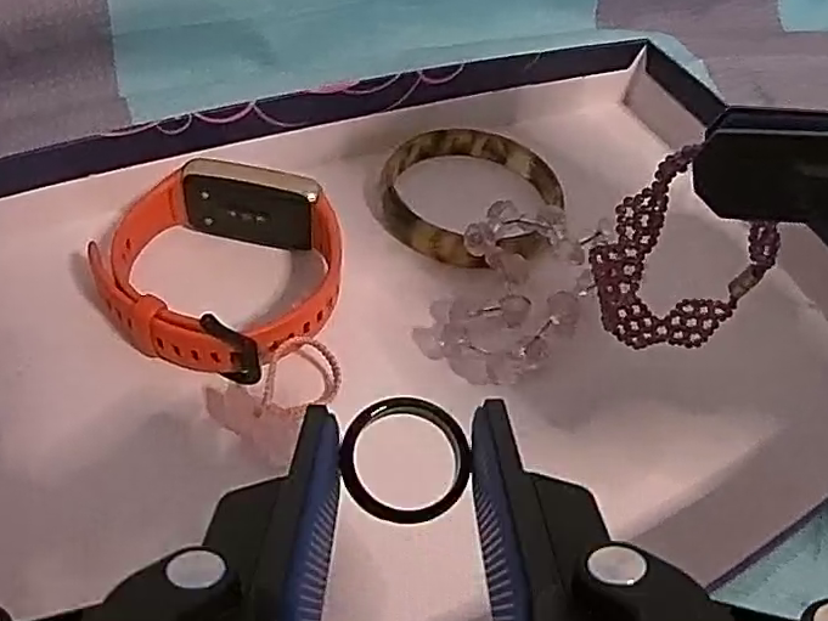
Ignore everything else; how wide is the orange smartwatch (m)?

0.068 m

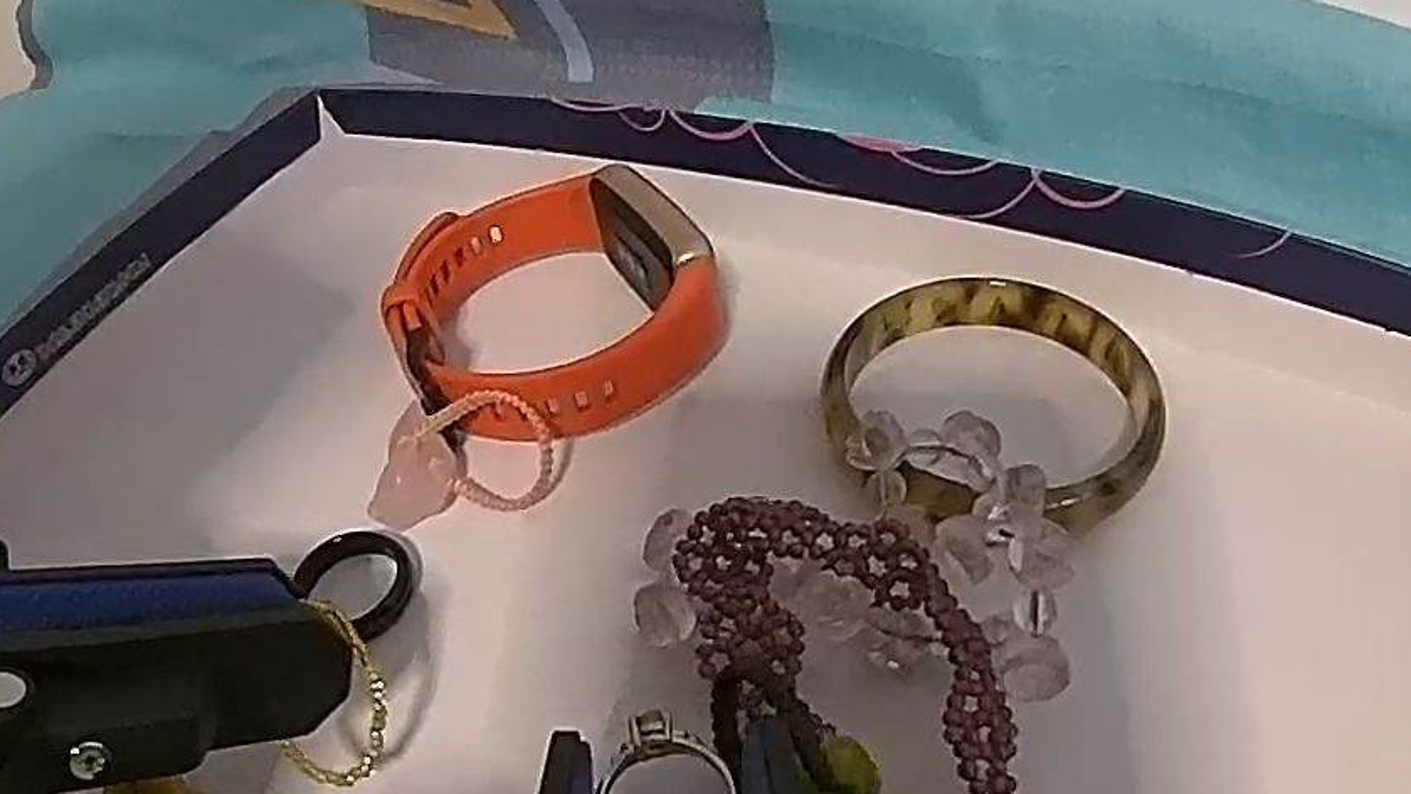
Ignore everything else; how wide is the orange watch (m)?

0.060 m

